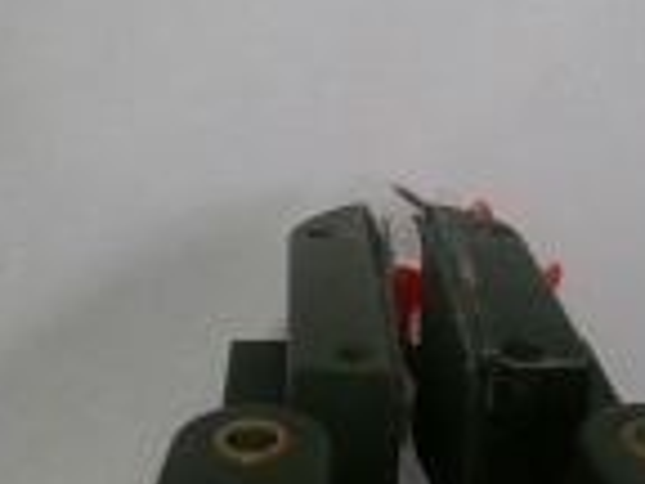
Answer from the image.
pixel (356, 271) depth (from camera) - 0.089 m.
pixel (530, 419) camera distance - 0.076 m.
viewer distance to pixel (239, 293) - 0.113 m.
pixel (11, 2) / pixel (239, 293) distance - 0.045 m.
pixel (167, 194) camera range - 0.114 m.
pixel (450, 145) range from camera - 0.122 m.
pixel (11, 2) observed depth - 0.117 m.
